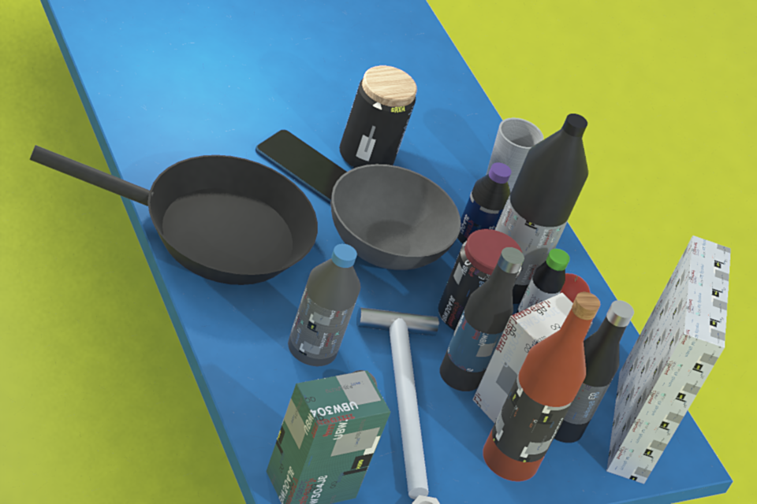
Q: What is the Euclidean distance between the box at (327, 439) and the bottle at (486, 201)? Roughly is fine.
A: 2 ft.
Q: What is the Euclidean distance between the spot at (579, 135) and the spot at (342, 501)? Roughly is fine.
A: 2 ft.
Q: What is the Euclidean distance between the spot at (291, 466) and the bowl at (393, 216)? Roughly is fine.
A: 2 ft.
